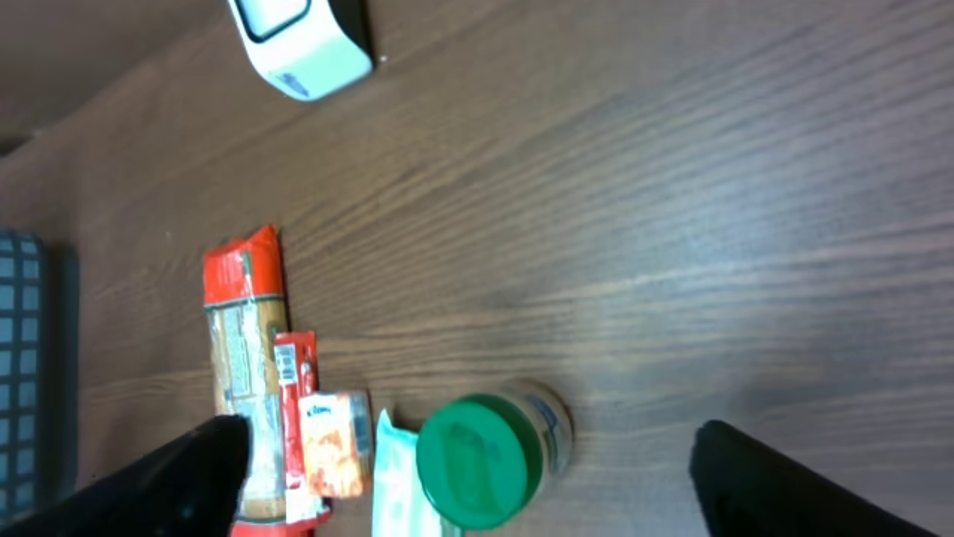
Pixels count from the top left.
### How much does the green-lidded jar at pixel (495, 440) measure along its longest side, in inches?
3.8 in

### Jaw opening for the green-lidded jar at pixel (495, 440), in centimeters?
6.0 cm

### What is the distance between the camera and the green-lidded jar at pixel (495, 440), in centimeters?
24.4 cm

